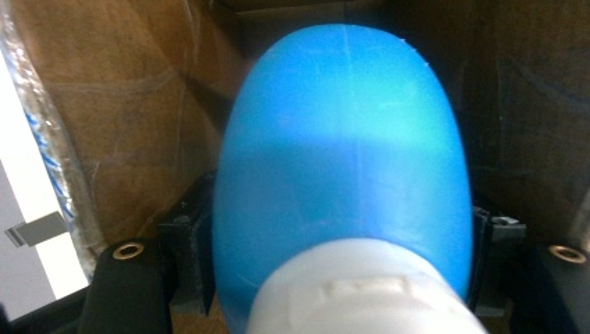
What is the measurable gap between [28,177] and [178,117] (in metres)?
0.245

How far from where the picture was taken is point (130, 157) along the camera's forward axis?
7.2cm

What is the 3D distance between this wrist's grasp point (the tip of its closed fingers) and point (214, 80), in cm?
6.6

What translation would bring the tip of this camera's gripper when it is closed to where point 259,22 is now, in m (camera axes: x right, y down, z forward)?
(-0.033, -0.101, 0.082)

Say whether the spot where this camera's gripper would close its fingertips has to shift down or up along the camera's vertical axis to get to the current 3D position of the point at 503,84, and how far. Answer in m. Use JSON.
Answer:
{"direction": "up", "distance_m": 0.029}

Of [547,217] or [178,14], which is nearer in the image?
[547,217]

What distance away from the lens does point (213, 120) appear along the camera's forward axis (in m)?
0.127

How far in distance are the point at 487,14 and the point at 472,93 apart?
22 mm

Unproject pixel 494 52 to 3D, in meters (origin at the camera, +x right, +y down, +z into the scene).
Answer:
(0.054, -0.031, 0.082)

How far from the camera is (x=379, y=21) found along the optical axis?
0.618 ft

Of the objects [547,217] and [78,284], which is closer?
[547,217]

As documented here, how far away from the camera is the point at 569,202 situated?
6.1cm

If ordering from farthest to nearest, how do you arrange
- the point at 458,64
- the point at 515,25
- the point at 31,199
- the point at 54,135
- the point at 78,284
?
1. the point at 78,284
2. the point at 31,199
3. the point at 458,64
4. the point at 515,25
5. the point at 54,135

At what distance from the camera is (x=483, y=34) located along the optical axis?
3.38 inches

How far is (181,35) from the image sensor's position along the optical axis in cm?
10.1

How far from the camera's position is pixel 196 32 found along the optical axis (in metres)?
0.115

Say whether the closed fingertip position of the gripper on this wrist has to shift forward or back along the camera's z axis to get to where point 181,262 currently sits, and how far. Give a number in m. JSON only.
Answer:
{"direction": "back", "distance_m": 0.043}

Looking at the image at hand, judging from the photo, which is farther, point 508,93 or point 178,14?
point 178,14

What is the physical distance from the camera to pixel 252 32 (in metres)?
0.197

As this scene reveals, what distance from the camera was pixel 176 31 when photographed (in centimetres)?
9.8

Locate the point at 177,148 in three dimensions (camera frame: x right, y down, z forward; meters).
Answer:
(-0.037, -0.006, 0.094)

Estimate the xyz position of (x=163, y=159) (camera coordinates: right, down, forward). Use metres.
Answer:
(-0.038, -0.002, 0.086)

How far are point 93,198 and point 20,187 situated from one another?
10.88 inches

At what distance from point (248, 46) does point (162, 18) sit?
11.4 centimetres

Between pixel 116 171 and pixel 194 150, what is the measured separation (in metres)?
0.038

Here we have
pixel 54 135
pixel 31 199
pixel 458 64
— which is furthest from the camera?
pixel 31 199

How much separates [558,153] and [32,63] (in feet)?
0.329
